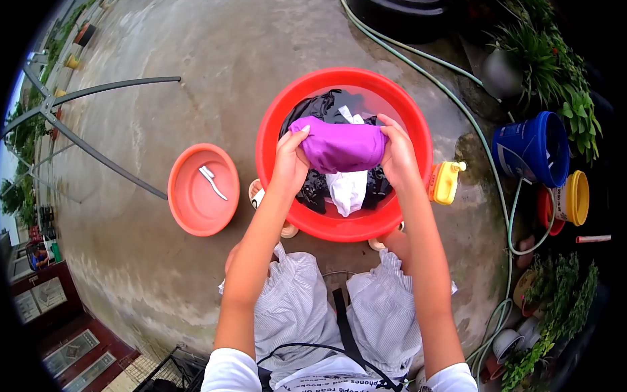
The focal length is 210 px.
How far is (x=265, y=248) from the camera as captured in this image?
0.320 meters

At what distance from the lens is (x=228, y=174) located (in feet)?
2.758

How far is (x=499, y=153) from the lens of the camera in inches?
25.70

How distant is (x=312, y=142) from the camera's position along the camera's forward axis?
316 millimetres

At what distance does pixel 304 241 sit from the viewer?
2.745ft

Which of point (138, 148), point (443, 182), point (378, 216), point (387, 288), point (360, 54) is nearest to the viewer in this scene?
point (387, 288)

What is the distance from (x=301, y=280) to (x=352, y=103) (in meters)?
0.627

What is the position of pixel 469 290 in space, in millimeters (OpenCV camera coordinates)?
(795, 481, 744)

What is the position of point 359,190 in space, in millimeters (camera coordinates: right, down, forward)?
(163, -18, 714)

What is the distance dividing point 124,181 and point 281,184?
1.552 metres

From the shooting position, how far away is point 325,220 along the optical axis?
0.762m

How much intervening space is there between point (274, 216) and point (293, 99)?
20.16 inches

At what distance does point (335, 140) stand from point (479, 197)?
89.3 centimetres

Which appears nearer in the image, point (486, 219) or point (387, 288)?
point (387, 288)

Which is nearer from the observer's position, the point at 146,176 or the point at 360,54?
the point at 360,54

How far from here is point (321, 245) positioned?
2.729ft

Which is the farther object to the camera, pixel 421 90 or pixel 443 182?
pixel 421 90

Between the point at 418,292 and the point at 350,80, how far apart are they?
26.06 inches

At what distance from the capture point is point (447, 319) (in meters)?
0.229

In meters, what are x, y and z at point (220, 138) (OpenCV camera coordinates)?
(-0.431, -0.268, 0.865)

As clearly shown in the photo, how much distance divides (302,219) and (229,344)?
1.829 feet

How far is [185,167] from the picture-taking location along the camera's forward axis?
0.772 m

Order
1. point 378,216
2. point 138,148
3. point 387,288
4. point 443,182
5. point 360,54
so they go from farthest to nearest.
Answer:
point 138,148, point 360,54, point 378,216, point 443,182, point 387,288
